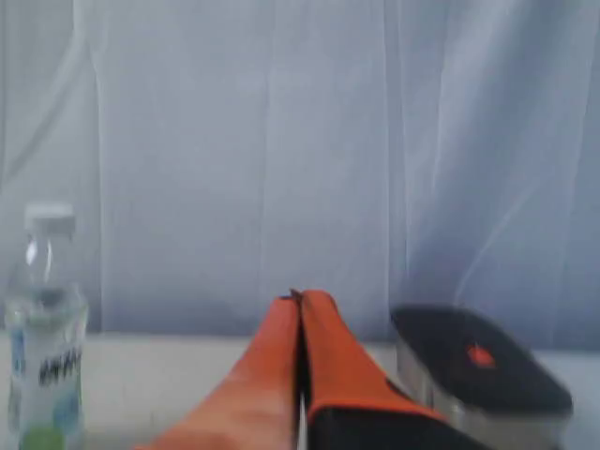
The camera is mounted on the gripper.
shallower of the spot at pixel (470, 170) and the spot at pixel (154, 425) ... the spot at pixel (154, 425)
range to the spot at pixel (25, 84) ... 26.0 in
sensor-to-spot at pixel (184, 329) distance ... 29.9 in
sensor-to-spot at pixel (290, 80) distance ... 27.3 in
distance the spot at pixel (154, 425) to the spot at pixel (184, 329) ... 10.3 in
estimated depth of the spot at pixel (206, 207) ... 28.4 in
